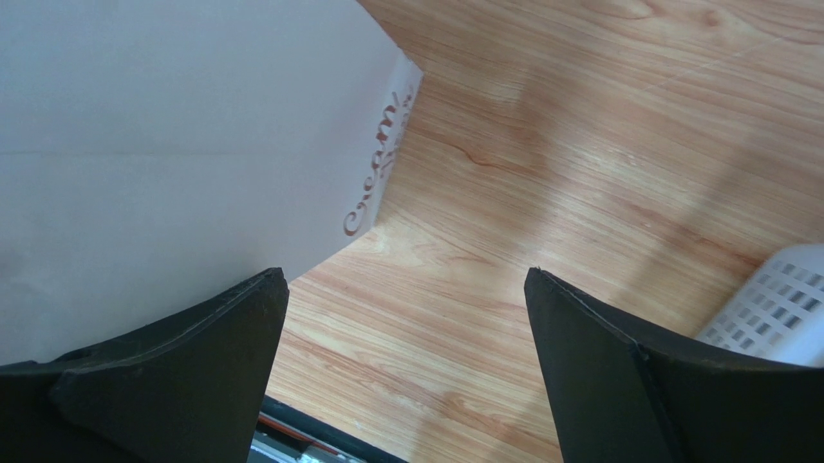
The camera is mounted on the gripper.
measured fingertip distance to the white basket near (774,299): 0.20 meters
